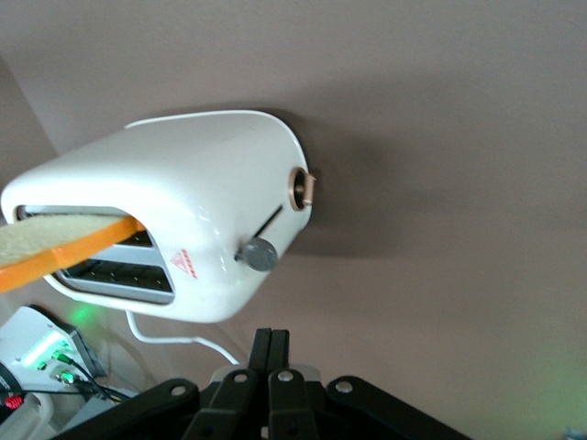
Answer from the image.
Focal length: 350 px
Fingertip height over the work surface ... 8 in.
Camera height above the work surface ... 12 in.
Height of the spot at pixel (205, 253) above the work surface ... 6 in.
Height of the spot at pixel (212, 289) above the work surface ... 6 in.
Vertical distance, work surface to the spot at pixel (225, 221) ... 6 in.
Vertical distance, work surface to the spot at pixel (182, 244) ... 6 in.
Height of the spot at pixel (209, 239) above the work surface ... 6 in.
